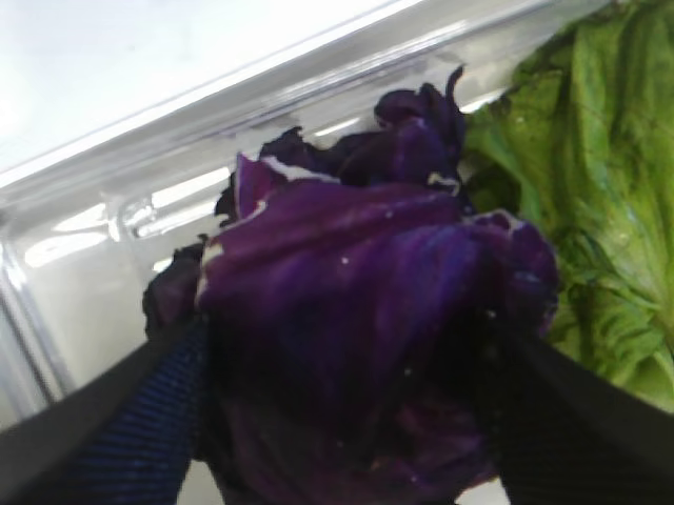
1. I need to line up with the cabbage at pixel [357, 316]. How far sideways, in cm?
right by 0.3 cm
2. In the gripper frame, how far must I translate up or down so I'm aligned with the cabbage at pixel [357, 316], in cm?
up by 1.6 cm
